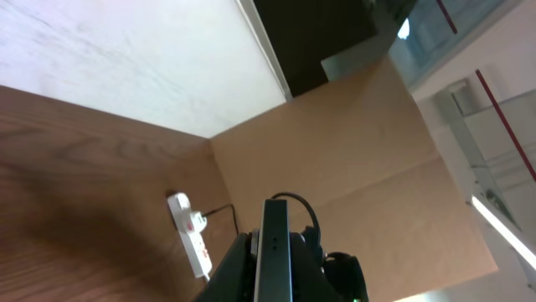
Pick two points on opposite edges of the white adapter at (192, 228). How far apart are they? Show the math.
Physical span ≈ 20.8 cm
Opposite edges: (179, 193), (209, 271)
Span in pixels = sqrt((209 - 179)^2 + (271 - 193)^2) = 84 px
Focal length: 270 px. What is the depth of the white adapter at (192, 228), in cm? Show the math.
Depth = focal length * physical span / span in pixels = 270 * 20.8 / 84 = 66.9 cm
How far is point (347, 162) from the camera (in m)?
0.986
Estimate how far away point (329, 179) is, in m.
0.996
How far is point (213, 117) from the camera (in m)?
0.897
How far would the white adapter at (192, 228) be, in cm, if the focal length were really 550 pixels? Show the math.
Depth = focal length * physical span / span in pixels = 550 * 20.8 / 84 = 136.2 cm
